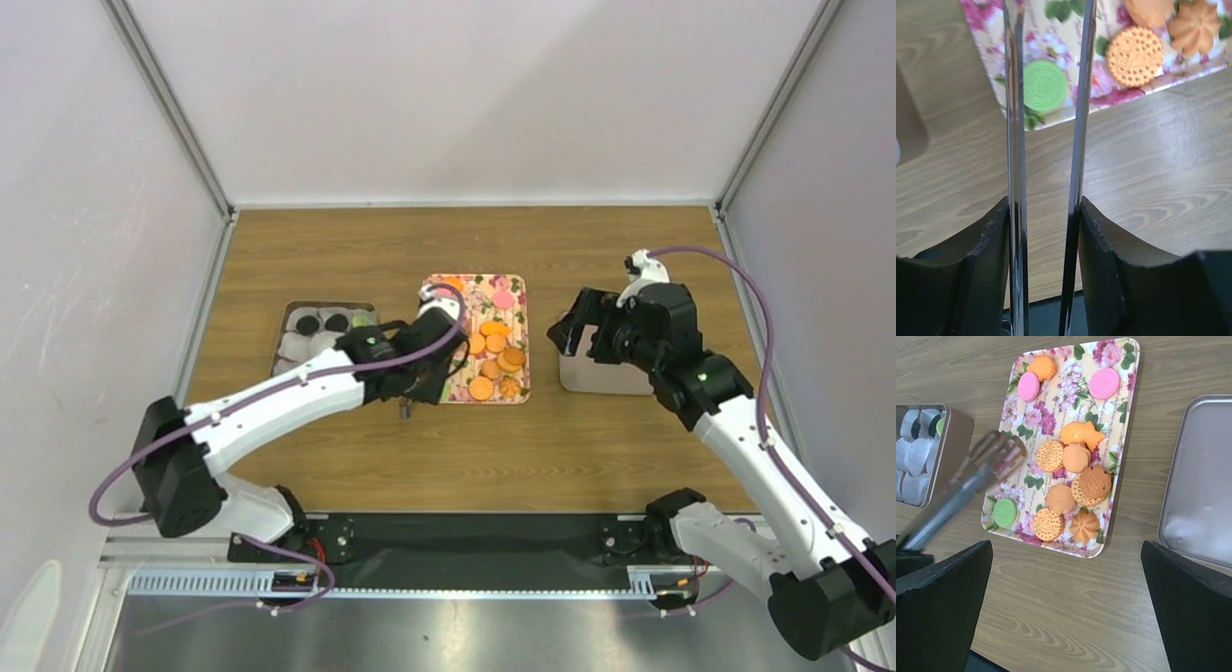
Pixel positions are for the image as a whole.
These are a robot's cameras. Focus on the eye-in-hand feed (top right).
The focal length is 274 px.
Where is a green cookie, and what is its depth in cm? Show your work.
Location: (1045, 86)
Edges: (1045, 60), (1045, 113)
Apparent size = 113 - 60 = 53 px
Physical size ≈ 4.5 cm
Depth = focal length · physical size / apparent size = 274 · 4.5 / 53 = 23.3 cm
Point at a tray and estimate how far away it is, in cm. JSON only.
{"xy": [1108, 87], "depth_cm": 24.7}
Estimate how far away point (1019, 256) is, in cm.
11.9
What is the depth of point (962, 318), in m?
0.066
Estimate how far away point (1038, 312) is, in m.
0.329
